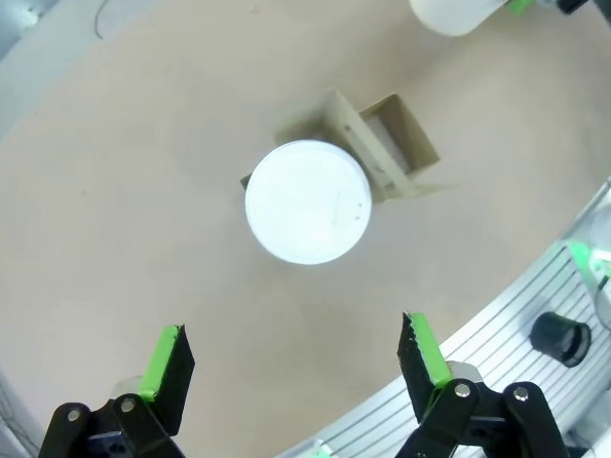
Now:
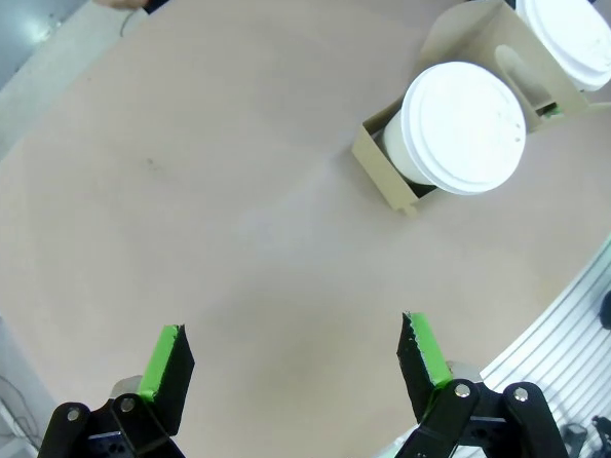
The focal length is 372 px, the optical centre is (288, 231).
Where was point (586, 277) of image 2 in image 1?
[517, 300]
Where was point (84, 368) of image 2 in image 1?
[38, 365]
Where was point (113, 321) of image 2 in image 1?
[58, 328]
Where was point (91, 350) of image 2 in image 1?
[43, 351]
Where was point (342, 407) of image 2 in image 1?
[247, 411]
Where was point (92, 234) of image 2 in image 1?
[40, 253]
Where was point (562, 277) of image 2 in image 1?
[468, 309]
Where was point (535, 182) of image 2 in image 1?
[444, 216]
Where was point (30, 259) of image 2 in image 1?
out of view
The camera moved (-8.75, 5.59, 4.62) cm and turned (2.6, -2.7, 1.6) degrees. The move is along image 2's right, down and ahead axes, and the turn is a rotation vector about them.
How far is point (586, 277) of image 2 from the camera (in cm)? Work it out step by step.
Same point in image 1: (517, 300)
Lens distortion: too large to triangulate
Estimated depth: about 51.2 cm
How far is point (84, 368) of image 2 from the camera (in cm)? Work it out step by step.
Same point in image 1: (38, 365)
Lens distortion: too large to triangulate
Estimated depth: about 40.3 cm
